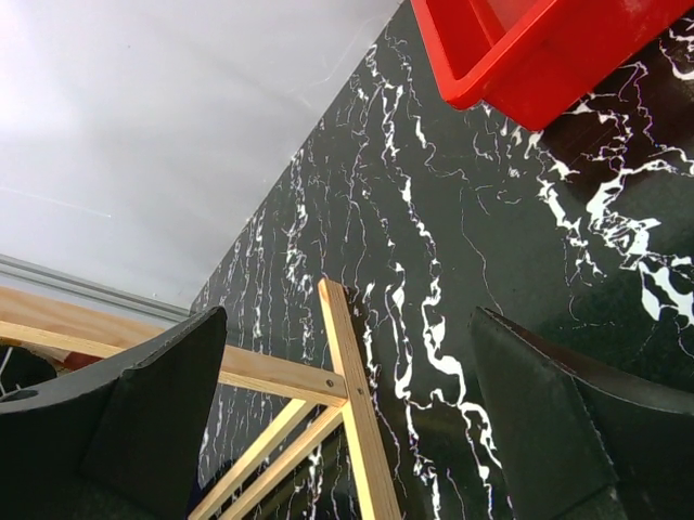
**Question:** Would the spot at pixel <268, 296> be farther from the viewpoint than the spot at pixel <591, 184>?
**Answer:** yes

**Question:** Give the depth of the spot at pixel <168, 411> relative to the camera. Roughly is fine. Don't use digits.
**Answer:** ten centimetres

**Question:** Check whether the distance from the camera to the spot at pixel <178, 298> exceeds 200 centimetres.
**Answer:** no

**Question:** Which is the closer of the two, the spot at pixel <158, 35> or the spot at pixel <523, 134>?
**Answer:** the spot at pixel <523, 134>

**Question:** Can you estimate how far the spot at pixel <158, 35> is from the spot at pixel <523, 134>? Roughly is fine. Don't use digits.
**Answer:** fifty-four centimetres

**Question:** I want to know how far the spot at pixel <326, 236> is from the camera. Roughly is fine. Don't use digits.
**Answer:** fifty-two centimetres

**Question:** The spot at pixel <268, 296> to the spot at pixel <326, 236>, how far? Roughly is fine. Don't use digits.
**Answer:** fifteen centimetres

